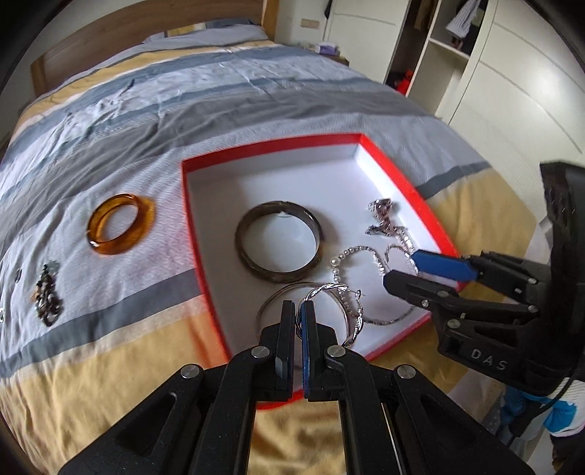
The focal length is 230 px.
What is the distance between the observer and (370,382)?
0.206ft

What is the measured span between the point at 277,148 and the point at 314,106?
0.204 meters

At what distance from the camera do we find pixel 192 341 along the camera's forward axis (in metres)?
0.137

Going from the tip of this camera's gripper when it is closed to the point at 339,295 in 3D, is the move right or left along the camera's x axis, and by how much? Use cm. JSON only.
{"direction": "right", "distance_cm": 3.4}

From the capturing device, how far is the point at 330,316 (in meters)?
0.168

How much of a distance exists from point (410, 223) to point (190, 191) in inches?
8.95

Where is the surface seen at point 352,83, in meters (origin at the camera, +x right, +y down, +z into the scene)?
(0.160, -0.483, 0.511)

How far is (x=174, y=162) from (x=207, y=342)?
21.3 centimetres

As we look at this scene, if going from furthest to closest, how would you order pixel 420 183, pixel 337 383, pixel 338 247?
1. pixel 420 183
2. pixel 338 247
3. pixel 337 383

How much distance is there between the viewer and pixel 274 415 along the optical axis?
0.119 meters

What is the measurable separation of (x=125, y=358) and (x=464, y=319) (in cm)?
21.9

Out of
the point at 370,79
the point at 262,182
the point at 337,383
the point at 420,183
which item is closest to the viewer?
the point at 337,383

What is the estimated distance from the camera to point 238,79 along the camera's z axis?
0.428 meters

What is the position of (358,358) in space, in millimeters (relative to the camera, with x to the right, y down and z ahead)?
(23, 41, 75)

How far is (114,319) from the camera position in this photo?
131 mm

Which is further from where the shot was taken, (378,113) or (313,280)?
(378,113)

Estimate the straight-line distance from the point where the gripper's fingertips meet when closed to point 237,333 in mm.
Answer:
52

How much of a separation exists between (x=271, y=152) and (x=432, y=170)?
24.6cm

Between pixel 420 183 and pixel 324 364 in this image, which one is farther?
pixel 420 183

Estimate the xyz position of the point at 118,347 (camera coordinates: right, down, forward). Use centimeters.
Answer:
(-13.8, 7.6, 12.0)

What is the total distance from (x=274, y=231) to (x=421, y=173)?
23.7 cm

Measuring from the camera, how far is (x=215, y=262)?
0.173m

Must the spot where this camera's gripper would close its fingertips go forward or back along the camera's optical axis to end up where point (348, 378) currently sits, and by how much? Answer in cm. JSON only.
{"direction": "back", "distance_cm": 6.5}

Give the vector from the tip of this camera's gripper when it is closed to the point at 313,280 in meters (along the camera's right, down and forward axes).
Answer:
(0.013, -0.010, 0.050)

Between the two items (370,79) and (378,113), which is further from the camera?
(370,79)

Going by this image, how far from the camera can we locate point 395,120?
37.7 centimetres

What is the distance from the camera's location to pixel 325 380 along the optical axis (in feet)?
0.229
